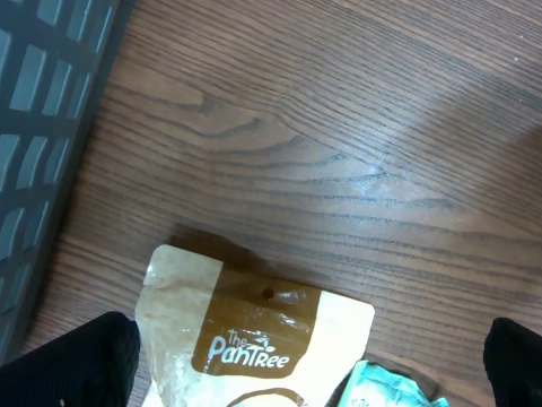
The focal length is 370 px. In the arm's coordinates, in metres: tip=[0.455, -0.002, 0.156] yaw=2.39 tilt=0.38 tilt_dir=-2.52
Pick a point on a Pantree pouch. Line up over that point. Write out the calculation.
Pantree pouch: pixel (254, 338)
Spot straight below the gripper: (288, 234)
Error right in the picture ≈ -0.020 m
Error up in the picture ≈ -0.060 m
Picture right, in the arm's axes = (cos(yaw), sin(yaw)) = (cos(2.39), sin(2.39)) = (-0.731, 0.683)
Picture up, in the arm's axes = (-sin(yaw), cos(yaw)) = (-0.683, -0.731)
Move = error right × picture right + error up × picture up = -0.020 × (-0.731, 0.683) + (-0.060) × (-0.683, -0.731) = (0.056, 0.030) m
Target = tip + move = (0.455, -0.002) + (0.056, 0.030) = (0.511, 0.028) m
Distance to move = √(0.056² + 0.030²) = 0.064 m
Already lined up (within 0.02 m)? 0.064 ≥ 0.02, so no
